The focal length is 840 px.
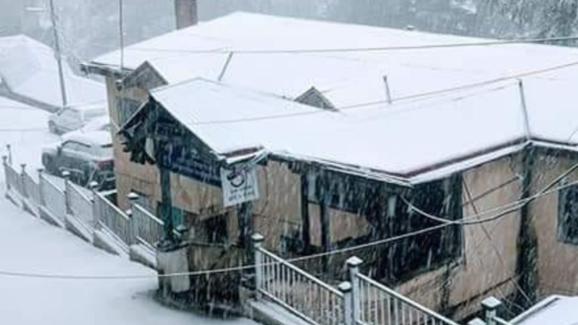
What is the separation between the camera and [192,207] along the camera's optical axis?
18950mm

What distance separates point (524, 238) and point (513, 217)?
0.57 metres

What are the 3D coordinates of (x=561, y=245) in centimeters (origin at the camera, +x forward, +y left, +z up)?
(1519, -497, -151)

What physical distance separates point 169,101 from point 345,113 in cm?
375

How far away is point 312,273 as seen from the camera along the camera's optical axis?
14.5 m

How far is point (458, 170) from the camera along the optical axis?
13.2 meters

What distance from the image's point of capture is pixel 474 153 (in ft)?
44.8

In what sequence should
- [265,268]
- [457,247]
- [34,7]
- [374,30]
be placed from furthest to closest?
[34,7] → [374,30] → [457,247] → [265,268]

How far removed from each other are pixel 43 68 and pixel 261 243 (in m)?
34.2

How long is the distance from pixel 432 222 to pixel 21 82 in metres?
32.8

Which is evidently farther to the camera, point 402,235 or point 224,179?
point 402,235

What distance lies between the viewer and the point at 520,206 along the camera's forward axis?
46.3 feet

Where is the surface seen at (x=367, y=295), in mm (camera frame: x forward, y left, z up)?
(10985, -1035, -1748)

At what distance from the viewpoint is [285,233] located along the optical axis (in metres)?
16.1

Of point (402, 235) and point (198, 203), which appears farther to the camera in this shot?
point (198, 203)

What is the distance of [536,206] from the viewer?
15388mm

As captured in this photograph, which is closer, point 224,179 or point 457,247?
point 224,179

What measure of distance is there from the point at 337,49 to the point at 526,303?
281 inches

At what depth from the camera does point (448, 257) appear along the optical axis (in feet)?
46.5

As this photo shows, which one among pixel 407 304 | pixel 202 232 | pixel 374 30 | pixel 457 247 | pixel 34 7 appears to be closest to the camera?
pixel 407 304

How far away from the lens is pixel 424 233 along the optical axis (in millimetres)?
14221

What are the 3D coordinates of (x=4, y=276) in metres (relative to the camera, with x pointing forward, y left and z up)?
(15.39, 5.22, -2.09)

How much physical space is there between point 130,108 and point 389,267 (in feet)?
31.6
